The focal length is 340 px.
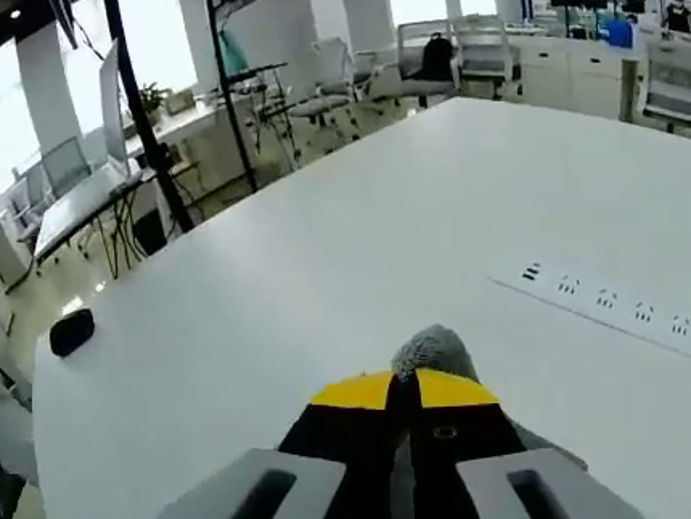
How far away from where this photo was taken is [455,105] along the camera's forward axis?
813 mm

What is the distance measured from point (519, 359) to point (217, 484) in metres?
0.252

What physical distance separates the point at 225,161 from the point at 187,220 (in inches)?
90.19

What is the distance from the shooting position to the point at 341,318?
329 millimetres

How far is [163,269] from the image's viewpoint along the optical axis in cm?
48.3

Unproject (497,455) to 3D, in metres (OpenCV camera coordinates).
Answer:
(0.032, 0.045, 0.062)

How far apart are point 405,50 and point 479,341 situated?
9.398 ft

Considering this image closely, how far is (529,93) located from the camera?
208.3 cm

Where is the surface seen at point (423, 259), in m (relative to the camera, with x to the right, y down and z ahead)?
(0.086, 0.000, 0.368)

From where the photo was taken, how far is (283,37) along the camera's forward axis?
3.967m

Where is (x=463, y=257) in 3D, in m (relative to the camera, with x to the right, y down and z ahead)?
(0.128, 0.000, 0.354)

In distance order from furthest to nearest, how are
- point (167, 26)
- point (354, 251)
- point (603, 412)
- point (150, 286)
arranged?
1. point (167, 26)
2. point (150, 286)
3. point (354, 251)
4. point (603, 412)

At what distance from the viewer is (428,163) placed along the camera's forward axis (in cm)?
55.7

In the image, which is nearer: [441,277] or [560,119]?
[441,277]

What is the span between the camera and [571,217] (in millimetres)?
352

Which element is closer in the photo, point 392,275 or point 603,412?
point 603,412

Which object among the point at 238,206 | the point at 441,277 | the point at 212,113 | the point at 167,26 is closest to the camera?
the point at 441,277

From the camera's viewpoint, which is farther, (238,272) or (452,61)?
(452,61)

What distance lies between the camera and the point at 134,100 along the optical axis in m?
0.576

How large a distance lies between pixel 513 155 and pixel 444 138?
16.2 centimetres

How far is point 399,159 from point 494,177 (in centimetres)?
18.6

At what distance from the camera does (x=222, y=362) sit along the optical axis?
31.7 cm

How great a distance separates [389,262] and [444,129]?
44.3cm
